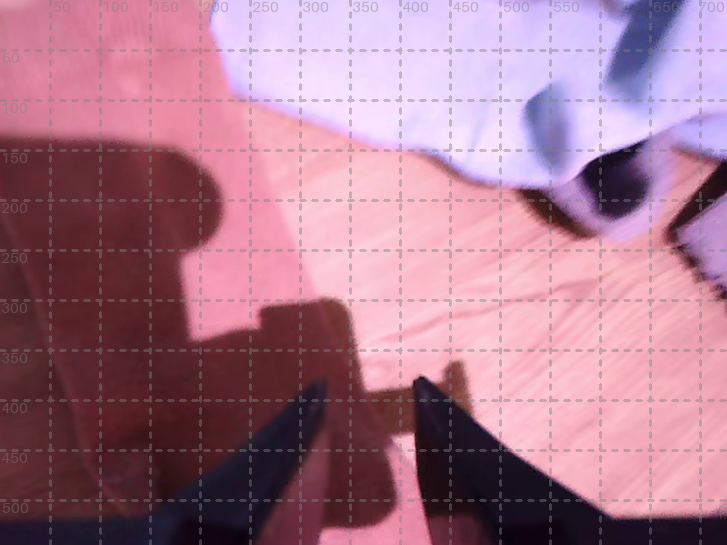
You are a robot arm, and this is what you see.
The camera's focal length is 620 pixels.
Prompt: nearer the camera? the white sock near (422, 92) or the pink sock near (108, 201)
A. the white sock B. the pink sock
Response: B.

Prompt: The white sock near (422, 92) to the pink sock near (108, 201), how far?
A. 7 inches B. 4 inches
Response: B.

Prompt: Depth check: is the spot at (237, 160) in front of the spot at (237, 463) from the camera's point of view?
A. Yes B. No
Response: B.

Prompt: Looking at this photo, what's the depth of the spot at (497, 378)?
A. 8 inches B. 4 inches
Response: A.

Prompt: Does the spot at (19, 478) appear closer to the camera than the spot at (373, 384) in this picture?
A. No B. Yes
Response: B.

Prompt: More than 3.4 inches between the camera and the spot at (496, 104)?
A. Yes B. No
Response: A.

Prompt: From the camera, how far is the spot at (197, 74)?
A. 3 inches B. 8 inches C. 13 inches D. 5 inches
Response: B.

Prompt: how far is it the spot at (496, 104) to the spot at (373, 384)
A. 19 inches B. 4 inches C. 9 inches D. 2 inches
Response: B.

